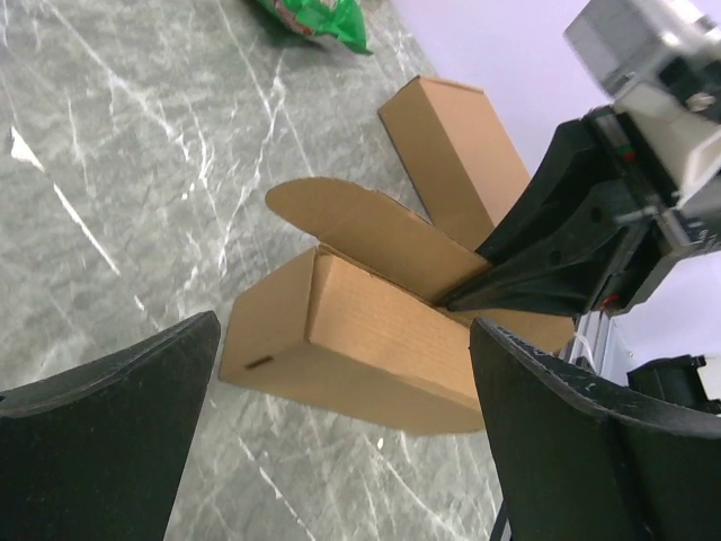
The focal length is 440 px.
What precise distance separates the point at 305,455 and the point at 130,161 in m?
0.22

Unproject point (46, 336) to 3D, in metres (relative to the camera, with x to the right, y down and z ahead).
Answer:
(-0.156, 0.031, 0.218)

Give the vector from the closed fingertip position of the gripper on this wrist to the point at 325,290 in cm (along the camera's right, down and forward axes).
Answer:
(-1.1, -0.9, 6.7)

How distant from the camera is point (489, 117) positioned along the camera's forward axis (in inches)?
22.90

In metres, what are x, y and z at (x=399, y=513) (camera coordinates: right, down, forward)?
(0.029, 0.173, 0.317)

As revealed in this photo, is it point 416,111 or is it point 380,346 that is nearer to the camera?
point 380,346

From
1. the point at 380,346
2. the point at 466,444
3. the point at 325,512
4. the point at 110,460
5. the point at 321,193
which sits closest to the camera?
the point at 110,460

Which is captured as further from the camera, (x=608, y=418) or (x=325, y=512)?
(x=325, y=512)

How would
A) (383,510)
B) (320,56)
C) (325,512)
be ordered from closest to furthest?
1. (325,512)
2. (383,510)
3. (320,56)

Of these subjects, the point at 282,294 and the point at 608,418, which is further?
the point at 282,294

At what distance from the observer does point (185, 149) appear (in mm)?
317

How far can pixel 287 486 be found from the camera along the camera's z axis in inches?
10.62

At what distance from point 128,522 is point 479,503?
34.9cm

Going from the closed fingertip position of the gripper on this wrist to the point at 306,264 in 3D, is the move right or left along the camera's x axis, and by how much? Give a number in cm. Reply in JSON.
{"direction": "left", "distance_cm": 2.1}

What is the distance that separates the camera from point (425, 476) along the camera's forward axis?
0.35m

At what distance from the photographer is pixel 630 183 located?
0.589 feet

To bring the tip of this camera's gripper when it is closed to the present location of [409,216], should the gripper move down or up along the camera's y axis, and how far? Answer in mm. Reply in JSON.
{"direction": "up", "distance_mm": 46}

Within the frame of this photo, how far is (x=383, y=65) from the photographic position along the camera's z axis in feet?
1.89

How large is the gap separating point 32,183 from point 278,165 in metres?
0.18

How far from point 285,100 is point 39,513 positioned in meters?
0.40

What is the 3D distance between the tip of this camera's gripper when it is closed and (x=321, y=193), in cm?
8.2

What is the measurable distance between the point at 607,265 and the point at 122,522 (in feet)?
0.68

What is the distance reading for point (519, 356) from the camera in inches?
4.13

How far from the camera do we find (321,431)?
301mm

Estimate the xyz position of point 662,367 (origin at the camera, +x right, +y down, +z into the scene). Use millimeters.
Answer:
(324, 101, 466)

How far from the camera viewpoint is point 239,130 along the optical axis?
1.180ft

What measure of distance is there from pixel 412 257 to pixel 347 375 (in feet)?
0.24
